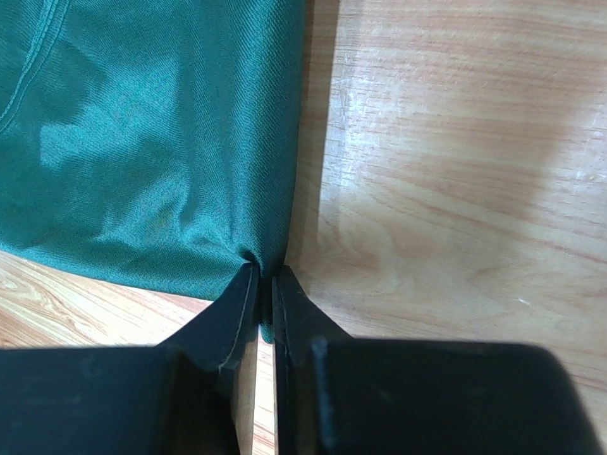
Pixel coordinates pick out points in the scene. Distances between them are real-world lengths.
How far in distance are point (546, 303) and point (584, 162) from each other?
39 millimetres

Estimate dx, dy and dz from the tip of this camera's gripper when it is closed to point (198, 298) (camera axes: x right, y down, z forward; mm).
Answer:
(-32, 15, 29)

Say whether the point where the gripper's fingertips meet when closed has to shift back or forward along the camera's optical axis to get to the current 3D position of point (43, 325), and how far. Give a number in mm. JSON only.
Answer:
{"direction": "forward", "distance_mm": 107}

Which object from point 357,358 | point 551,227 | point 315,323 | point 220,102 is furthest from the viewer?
point 220,102

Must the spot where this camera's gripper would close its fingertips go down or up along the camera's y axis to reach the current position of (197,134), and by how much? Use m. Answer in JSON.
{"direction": "up", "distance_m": 0.050}

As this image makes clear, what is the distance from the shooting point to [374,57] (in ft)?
0.365

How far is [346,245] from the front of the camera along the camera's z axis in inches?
5.36

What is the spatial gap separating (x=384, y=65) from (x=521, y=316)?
8.0 centimetres

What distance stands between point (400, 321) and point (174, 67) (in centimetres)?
11.5

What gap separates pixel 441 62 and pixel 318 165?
44 mm

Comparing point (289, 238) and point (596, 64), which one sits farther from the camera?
point (289, 238)

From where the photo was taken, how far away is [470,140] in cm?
10.9

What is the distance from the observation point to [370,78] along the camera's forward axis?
0.113 metres

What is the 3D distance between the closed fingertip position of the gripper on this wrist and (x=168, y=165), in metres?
0.055

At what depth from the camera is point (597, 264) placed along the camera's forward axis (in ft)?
0.356

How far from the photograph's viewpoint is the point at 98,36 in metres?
0.142

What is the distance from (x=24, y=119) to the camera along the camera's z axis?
0.175 m

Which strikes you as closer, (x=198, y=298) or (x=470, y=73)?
(x=470, y=73)

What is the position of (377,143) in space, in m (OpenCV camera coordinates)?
(0.021, -0.024, 0.120)

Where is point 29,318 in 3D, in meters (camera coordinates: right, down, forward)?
(-0.188, 0.063, 0.261)

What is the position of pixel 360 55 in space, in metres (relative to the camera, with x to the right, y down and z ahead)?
(0.015, -0.047, 0.112)

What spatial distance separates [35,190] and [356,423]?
8.21 inches

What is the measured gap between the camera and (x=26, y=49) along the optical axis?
0.161 m

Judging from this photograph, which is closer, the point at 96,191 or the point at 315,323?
the point at 315,323

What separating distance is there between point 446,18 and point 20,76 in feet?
0.570

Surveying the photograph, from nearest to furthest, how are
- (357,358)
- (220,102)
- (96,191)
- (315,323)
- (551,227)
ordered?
1. (357,358)
2. (315,323)
3. (551,227)
4. (220,102)
5. (96,191)

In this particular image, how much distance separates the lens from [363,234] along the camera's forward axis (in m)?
0.132
